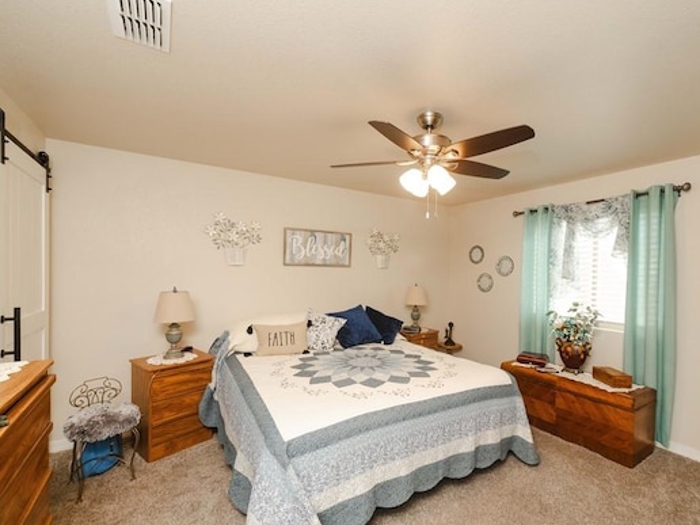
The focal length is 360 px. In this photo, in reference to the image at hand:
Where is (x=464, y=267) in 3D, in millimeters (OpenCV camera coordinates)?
(1541, 76, 4636)

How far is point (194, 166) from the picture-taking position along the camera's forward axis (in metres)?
3.37

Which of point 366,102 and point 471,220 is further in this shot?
point 471,220

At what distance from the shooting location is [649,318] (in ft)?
8.95

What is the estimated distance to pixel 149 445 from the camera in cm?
265

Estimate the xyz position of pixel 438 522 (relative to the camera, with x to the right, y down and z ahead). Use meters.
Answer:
(0.50, 1.45, 1.92)

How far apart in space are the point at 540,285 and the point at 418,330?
1.44m

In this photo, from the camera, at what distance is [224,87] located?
76.9 inches

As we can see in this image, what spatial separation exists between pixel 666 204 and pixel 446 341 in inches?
103

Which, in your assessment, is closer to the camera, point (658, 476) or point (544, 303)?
point (658, 476)

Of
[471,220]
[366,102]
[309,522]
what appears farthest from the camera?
[471,220]

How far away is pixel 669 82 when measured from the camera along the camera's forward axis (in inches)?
64.2

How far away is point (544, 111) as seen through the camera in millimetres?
2020

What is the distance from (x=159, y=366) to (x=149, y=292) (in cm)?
75

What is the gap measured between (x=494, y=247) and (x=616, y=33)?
304 cm

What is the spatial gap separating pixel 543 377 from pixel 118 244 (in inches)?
148

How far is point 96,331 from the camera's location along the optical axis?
301 centimetres

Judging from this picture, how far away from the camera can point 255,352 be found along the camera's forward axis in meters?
3.04

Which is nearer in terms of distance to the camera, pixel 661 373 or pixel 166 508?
pixel 166 508

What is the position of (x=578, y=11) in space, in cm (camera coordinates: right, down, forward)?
(83, -90, 124)

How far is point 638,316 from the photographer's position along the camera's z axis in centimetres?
282

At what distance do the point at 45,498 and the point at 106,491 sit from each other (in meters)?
0.93

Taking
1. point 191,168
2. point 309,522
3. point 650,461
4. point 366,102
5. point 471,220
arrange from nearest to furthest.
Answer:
point 309,522 → point 366,102 → point 650,461 → point 191,168 → point 471,220
